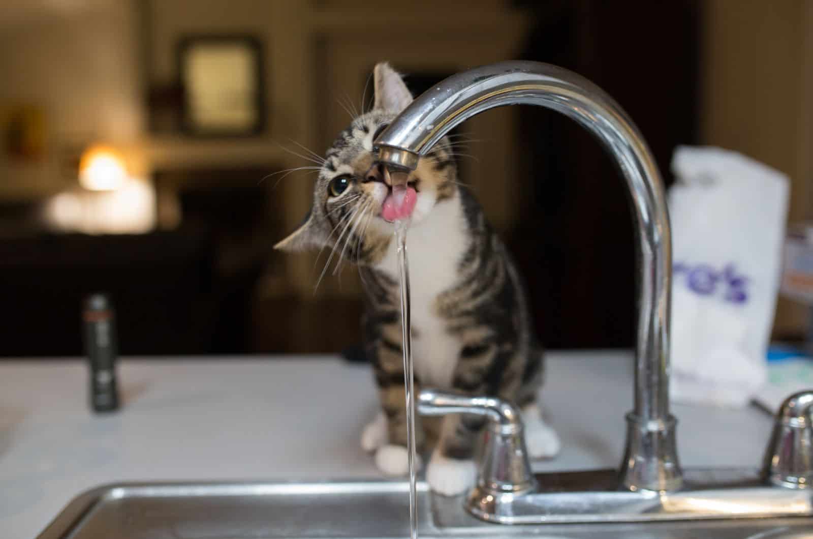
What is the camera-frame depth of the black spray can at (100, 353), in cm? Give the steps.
Edge pixels: (96, 293), (106, 413)
Physical span parallel to the image plane ≈ 14.7 cm
Span in the image = √((106 − 96)² + (413 − 293)²) = 120 px
Focal length ≈ 710 px
Distance = focal length × physical span / span in the image = 710 × 14.7 / 120 = 87.0 cm
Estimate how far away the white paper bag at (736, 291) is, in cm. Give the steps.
Edge pixels: (731, 150), (710, 404)
Physical span parallel to the image plane ≈ 30.4 cm
Span in the image = √((731 − 710)² + (404 − 150)²) = 255 px
Distance = focal length × physical span / span in the image = 710 × 30.4 / 255 = 84.6 cm
